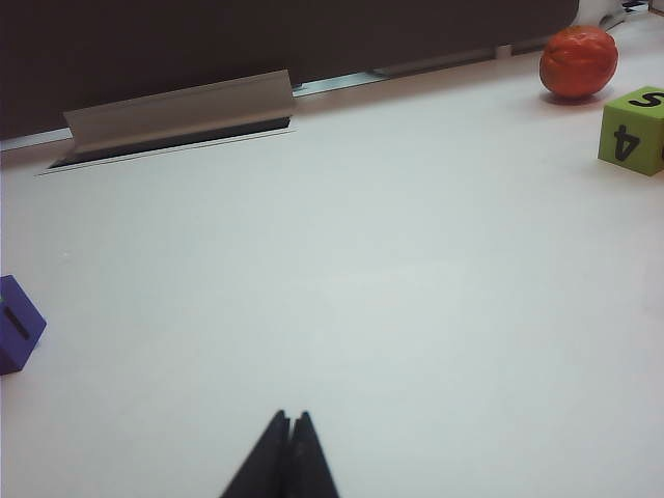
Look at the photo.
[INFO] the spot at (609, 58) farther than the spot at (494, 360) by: 23 centimetres
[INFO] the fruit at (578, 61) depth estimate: 49 centimetres
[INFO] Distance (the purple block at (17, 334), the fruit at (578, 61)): 57 centimetres
